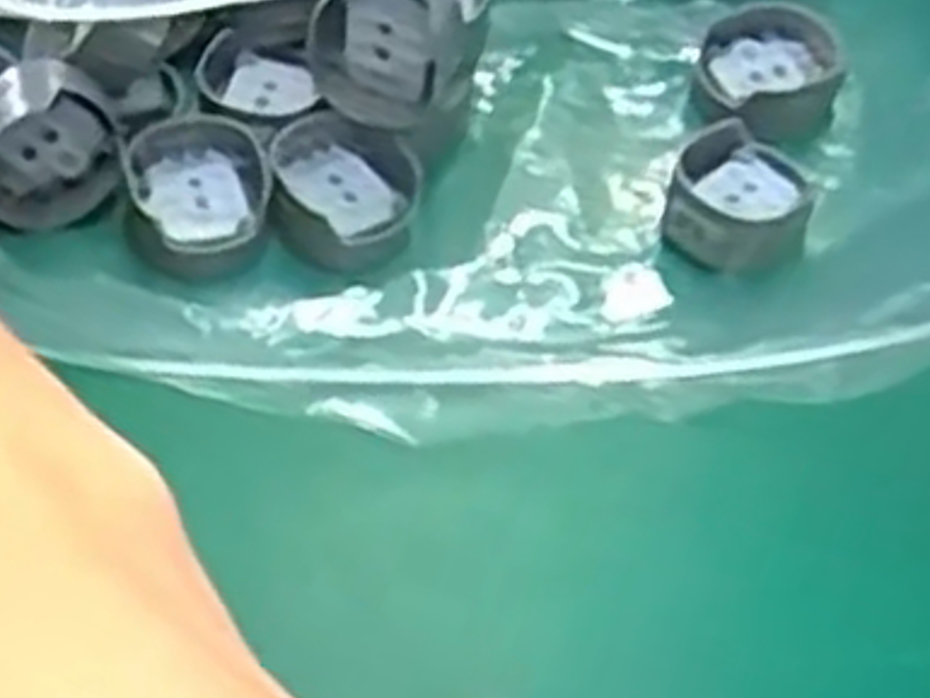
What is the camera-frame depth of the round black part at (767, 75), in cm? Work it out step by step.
Opposite edges: (693, 75), (844, 75)
Physical span parallel to the image plane ~ 3.0 cm
Span in the image = 844 - 693 = 151 px
Focal length ~ 1700 px
Distance = focal length * physical span / span in the image = 1700 * 3.0 / 151 = 33.8 cm
